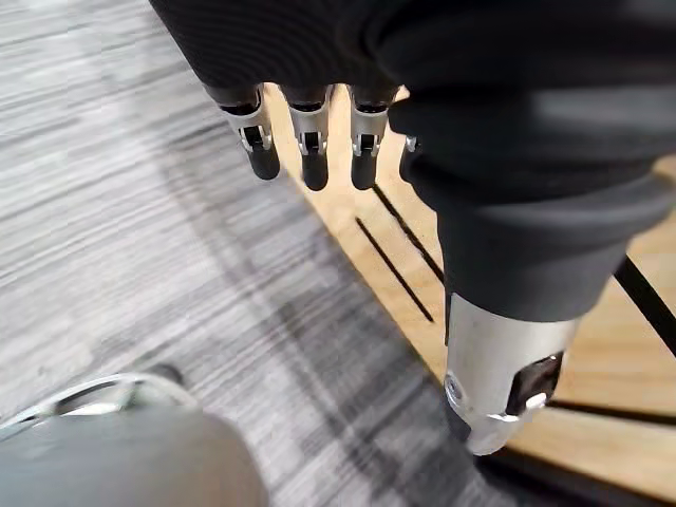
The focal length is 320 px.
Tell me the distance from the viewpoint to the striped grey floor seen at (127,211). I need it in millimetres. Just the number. 608
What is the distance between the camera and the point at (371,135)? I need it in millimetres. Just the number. 149
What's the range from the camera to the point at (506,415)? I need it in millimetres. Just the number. 108
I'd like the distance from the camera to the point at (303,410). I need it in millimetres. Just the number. 582
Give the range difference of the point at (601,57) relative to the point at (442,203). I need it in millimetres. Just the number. -28
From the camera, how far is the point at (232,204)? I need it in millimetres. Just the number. 667
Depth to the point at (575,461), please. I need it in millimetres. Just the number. 391
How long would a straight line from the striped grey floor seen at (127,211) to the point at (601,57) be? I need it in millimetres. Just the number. 726
